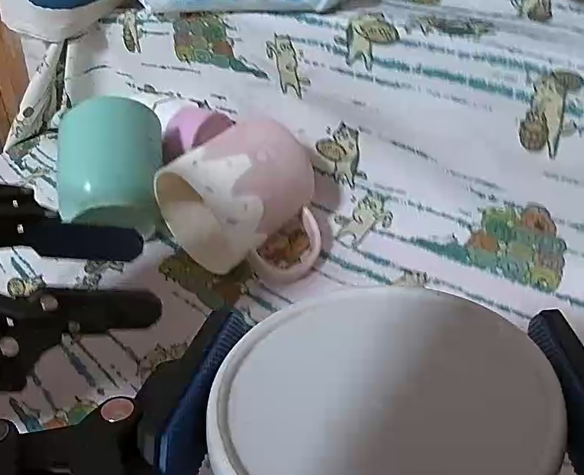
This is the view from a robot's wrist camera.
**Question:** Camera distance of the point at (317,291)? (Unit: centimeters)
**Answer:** 31.9

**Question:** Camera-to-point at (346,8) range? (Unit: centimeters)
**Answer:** 32.4

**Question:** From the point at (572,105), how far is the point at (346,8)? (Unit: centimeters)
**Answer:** 18.3

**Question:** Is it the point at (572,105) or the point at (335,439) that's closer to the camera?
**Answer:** point at (335,439)

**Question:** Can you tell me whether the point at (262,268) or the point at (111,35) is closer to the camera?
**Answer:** point at (262,268)

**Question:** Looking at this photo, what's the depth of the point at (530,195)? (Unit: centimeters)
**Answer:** 28.3

